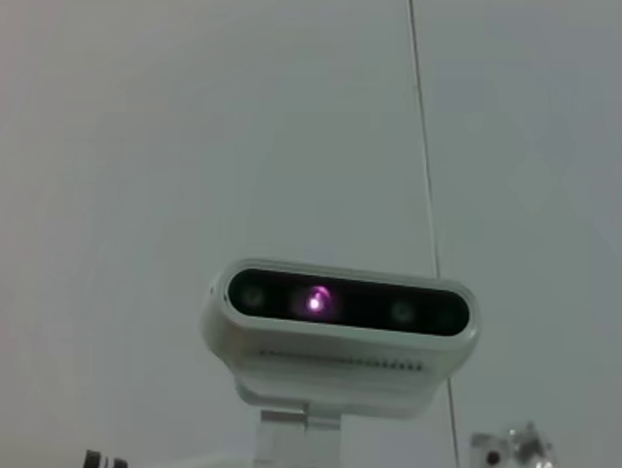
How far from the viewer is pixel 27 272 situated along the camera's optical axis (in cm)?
72.4

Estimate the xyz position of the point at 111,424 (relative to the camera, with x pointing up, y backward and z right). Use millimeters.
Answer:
(-135, -714, -141)

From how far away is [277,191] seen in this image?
2.356 ft

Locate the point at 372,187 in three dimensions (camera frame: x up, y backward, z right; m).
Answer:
(0.034, -0.715, 0.044)

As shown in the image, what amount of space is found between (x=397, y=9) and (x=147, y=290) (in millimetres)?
268

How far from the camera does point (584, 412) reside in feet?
2.287

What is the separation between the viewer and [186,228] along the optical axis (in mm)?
720

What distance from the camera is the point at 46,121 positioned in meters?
0.729

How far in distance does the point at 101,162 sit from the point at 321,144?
6.14 inches

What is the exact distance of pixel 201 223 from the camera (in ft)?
2.361

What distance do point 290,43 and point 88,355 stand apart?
26.3cm

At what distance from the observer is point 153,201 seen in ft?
2.370

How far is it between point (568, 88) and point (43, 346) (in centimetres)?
41.5

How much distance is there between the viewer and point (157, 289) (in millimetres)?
718

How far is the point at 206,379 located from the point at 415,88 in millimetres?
256

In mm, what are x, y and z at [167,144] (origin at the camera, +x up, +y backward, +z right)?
(63, -724, -101)

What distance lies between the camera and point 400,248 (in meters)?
0.711

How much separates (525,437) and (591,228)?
0.157 m
